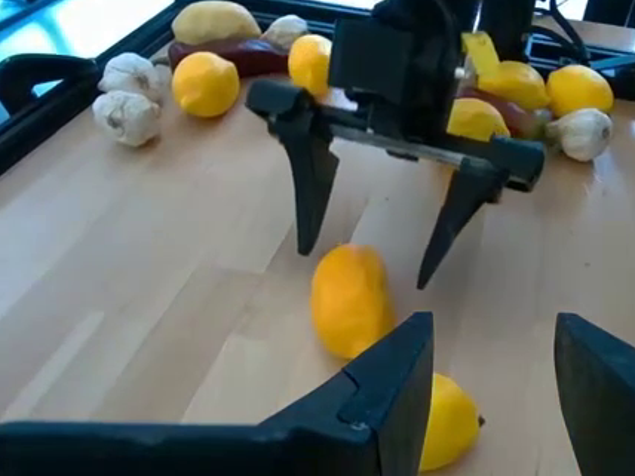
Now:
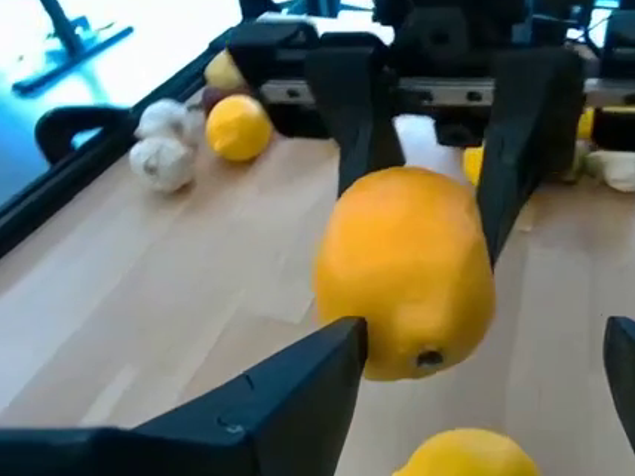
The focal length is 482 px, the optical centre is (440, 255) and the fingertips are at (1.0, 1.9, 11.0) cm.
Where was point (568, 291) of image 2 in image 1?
[521, 254]
